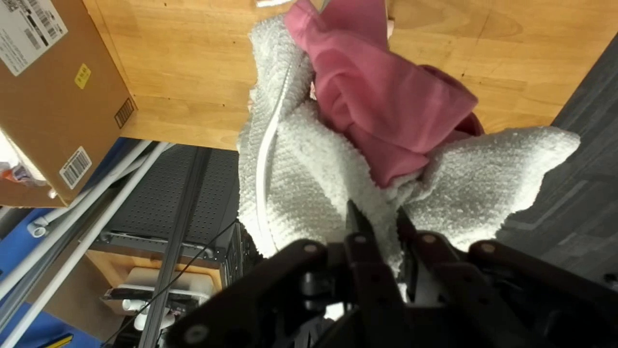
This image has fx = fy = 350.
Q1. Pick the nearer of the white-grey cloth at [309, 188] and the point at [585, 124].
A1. The white-grey cloth at [309, 188] is the nearer one.

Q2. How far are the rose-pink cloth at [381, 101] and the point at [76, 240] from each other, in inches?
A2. About 64.4 inches apart.

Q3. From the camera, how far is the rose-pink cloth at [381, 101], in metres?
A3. Around 0.170 metres.

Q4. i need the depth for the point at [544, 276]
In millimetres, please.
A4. 106 millimetres, roughly.

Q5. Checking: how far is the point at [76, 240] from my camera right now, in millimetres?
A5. Estimated at 1440 millimetres.

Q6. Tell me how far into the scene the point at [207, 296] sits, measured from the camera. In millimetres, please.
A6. Estimated at 1295 millimetres.

